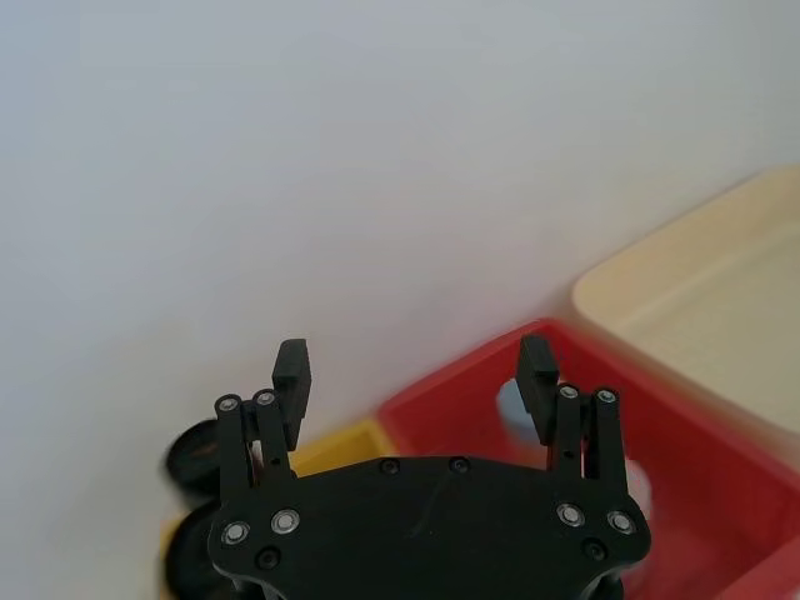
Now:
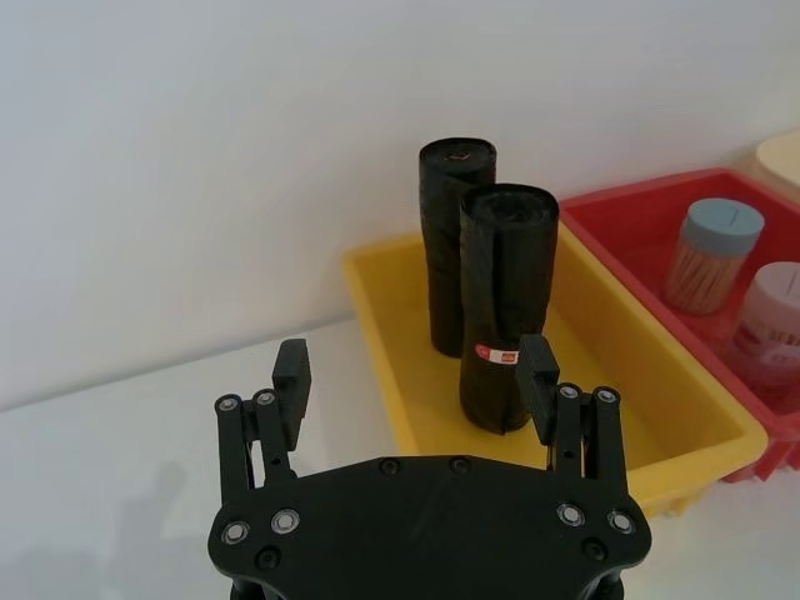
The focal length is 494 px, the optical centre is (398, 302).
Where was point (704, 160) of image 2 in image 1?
[526, 311]
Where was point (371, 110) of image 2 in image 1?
[121, 402]
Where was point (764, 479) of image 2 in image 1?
out of view
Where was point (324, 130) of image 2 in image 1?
[72, 438]
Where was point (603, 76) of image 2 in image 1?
[374, 284]
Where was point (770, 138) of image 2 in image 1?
[584, 270]
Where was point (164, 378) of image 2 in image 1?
out of view
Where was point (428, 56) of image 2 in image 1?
[164, 337]
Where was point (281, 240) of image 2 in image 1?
[70, 547]
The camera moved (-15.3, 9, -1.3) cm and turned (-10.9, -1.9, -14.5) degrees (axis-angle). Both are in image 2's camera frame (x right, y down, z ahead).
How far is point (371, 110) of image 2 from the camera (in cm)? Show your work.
Same point in image 1: (121, 402)
Lens distortion: small
Without the rotation = (121, 402) rotated by (10.9, 1.9, 14.5) degrees = (140, 238)
Disparity in x = 140 - 371 = -231 px
Pixels from centre = 140 - 398 = -258 px
Depth = (focal length * move right - pixels from centre * move ahead) / disparity = (494 * (-15.3) - (-258) * (-1.3)) / (-231) = (-7558.2 - 335.4) / (-231) = -7893.6 / (-231) = 34.2 cm
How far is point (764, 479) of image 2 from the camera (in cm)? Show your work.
Same point in image 1: out of view, so can't triangulate
Depth ~ 29.4 cm
